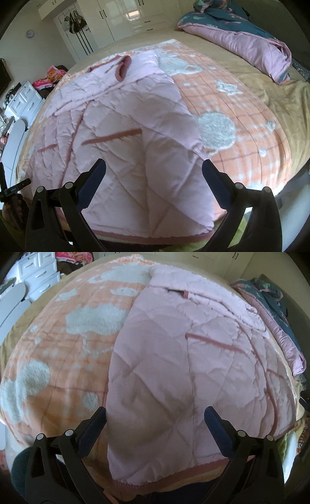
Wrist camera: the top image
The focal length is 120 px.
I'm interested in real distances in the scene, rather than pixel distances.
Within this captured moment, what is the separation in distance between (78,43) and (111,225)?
3674 millimetres

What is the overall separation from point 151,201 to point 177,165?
5.9 cm

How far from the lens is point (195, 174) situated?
132 millimetres

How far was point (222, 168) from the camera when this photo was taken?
15.0 cm

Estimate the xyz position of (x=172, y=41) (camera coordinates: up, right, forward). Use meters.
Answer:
(0.543, 0.116, 0.600)

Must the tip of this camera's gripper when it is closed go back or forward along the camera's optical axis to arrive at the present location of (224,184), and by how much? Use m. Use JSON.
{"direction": "back", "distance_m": 0.064}

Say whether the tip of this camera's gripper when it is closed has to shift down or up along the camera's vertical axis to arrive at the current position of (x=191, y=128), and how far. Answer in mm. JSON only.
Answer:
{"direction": "up", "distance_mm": 35}

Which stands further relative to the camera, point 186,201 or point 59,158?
point 59,158

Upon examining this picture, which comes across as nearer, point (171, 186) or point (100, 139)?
point (171, 186)

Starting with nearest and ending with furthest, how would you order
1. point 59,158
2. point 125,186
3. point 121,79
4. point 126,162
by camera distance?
point 125,186, point 126,162, point 59,158, point 121,79

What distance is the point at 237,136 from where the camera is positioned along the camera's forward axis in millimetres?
170

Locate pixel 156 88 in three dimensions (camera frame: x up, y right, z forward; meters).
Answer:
(0.089, 0.005, 0.260)

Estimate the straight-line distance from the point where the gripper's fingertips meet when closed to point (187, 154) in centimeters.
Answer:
4.7

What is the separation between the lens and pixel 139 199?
136 mm

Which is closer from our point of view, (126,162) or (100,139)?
(126,162)

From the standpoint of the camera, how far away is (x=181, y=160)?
5.83 inches

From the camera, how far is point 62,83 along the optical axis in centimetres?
66.3

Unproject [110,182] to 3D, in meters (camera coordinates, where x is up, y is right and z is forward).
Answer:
(-0.083, -0.066, 0.157)

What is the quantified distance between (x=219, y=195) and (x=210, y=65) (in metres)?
0.401

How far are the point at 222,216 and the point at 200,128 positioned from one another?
0.505 ft

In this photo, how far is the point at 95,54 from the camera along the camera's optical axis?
3.487 ft

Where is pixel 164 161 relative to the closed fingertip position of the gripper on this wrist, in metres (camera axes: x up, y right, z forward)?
(-0.009, 0.013, 0.026)

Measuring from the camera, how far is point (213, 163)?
16.0 centimetres

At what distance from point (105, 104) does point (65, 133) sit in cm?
14.6

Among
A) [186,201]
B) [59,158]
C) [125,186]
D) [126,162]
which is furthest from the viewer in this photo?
[59,158]

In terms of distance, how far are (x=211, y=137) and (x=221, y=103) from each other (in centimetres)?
9.2

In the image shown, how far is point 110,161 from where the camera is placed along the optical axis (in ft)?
0.595
